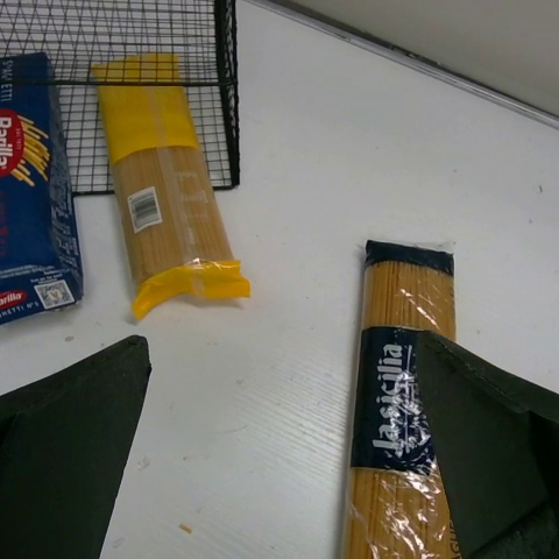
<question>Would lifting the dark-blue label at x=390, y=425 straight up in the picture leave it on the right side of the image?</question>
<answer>Yes.</answer>
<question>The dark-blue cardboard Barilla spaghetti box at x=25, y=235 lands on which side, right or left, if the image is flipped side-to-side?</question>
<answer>Right.</answer>
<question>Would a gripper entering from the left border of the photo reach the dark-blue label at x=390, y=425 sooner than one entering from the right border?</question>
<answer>No.</answer>
